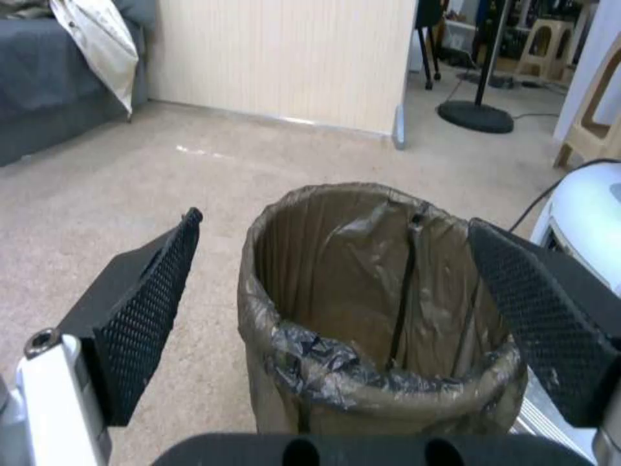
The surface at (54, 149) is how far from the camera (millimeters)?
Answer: 1004
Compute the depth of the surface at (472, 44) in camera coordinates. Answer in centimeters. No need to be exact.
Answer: 285
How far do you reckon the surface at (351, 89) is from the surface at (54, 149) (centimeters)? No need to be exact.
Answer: 108
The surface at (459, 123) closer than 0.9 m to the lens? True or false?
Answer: false
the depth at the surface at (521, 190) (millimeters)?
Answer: 1085
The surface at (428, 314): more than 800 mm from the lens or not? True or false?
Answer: false
